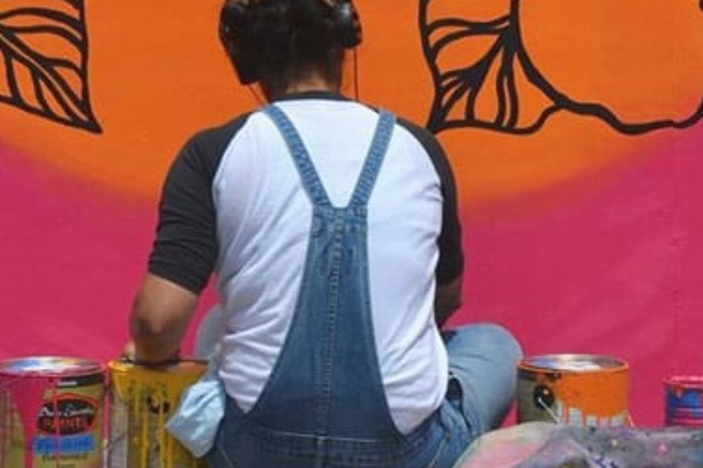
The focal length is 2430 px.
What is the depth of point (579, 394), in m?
5.24
